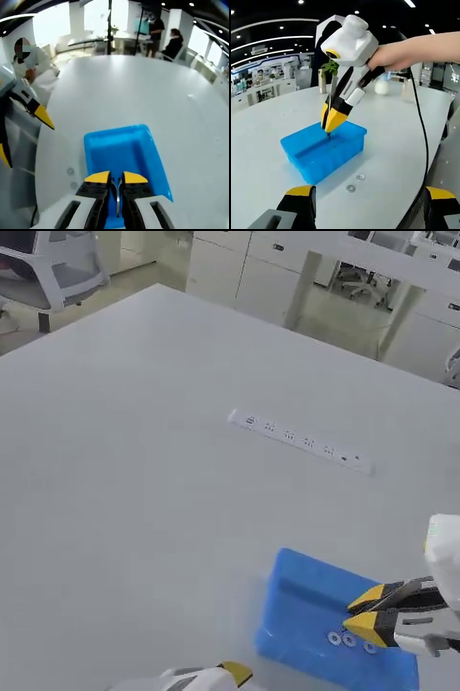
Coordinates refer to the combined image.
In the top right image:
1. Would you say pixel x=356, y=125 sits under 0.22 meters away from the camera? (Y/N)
N
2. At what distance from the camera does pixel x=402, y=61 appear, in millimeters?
188
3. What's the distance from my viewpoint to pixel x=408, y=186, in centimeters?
17.6
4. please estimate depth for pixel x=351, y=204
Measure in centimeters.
16.0
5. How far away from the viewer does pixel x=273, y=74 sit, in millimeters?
4248
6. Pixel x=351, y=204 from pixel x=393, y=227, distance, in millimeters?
78
